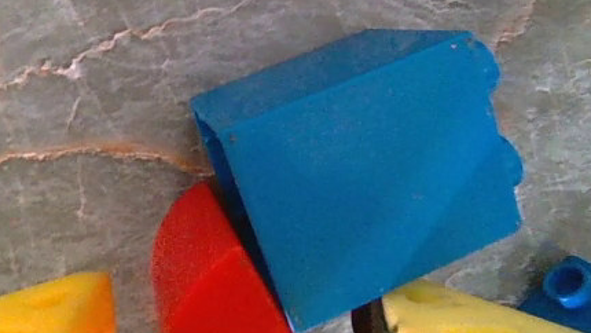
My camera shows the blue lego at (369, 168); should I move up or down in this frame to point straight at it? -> Up.
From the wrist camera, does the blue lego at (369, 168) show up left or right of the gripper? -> Right.
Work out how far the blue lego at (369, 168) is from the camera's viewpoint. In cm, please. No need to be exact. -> Approximately 7cm.
